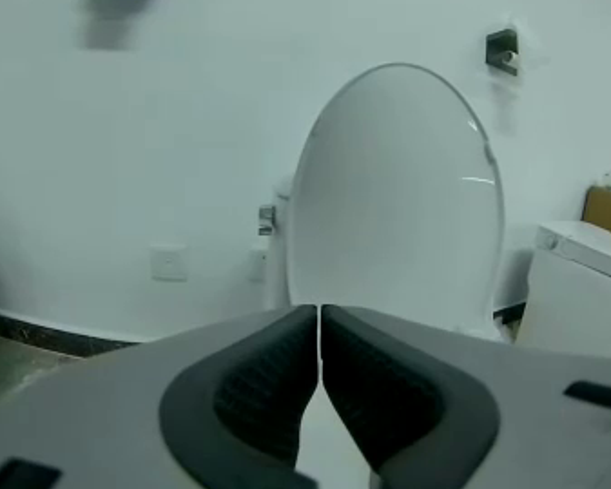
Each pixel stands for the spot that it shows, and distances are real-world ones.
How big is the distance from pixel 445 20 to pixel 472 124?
54.3 cm

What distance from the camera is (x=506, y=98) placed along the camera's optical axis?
0.744m

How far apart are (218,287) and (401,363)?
0.734 metres

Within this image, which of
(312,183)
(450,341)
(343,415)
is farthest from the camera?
(312,183)

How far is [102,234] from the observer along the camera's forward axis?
0.647 metres

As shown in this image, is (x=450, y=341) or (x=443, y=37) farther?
(x=443, y=37)

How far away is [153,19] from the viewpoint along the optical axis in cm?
47.9

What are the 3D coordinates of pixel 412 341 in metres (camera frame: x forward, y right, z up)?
(0.084, 0.033, -0.032)

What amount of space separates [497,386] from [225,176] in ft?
2.219

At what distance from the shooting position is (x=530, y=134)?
0.823m

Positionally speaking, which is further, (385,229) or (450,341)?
(385,229)

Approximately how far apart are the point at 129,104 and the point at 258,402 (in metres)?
0.729

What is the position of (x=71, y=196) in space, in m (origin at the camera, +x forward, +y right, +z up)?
(0.598, -0.615, 0.092)

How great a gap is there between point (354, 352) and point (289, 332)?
0.023m

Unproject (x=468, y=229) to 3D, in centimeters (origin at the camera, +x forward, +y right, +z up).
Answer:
(42.0, 27.3, 1.6)

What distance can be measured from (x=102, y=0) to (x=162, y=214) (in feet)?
1.940

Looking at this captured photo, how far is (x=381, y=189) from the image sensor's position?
0.385 metres

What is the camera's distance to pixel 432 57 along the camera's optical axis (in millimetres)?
639

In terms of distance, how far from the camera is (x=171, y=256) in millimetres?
701

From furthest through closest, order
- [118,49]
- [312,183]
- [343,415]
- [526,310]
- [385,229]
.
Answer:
[526,310] → [118,49] → [385,229] → [312,183] → [343,415]

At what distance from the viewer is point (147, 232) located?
66.8cm

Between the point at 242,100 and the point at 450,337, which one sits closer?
the point at 450,337

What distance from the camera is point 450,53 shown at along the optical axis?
645 millimetres
